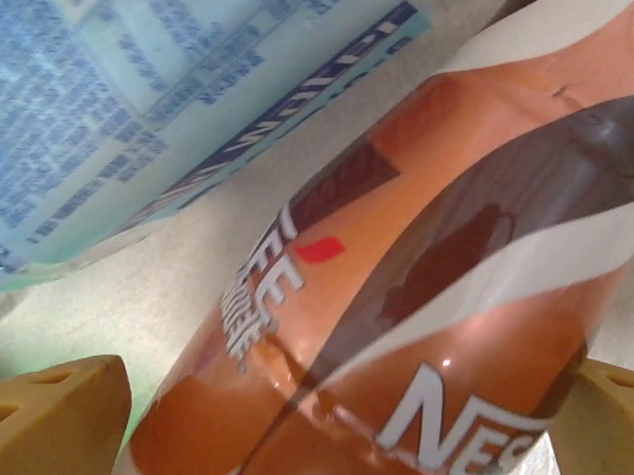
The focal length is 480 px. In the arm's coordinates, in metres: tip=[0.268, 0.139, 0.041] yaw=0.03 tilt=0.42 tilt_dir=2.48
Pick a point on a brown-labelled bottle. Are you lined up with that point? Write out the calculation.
Brown-labelled bottle: at (457, 258)
Where the gripper would land: (337, 379)
Offset right in the image ≈ 0.023 m
Offset up in the image ≈ 0.033 m
Image right, in the arm's axes = (cos(yaw), sin(yaw)) = (cos(0.03), sin(0.03)) = (1.000, 0.030)
Image up, in the arm's axes = (-sin(yaw), cos(yaw)) = (-0.030, 1.000)
Move = offset right × image right + offset up × image up = 0.023 × (1.000, 0.030) + 0.033 × (-0.030, 1.000) = (0.022, 0.034) m
Goal = tip + move = (0.268, 0.139) + (0.022, 0.034) = (0.290, 0.173) m
Distance to move = √(0.022² + 0.034²) = 0.040 m
Lined up (within 0.02 m)? 0.040 ≥ 0.02, so no
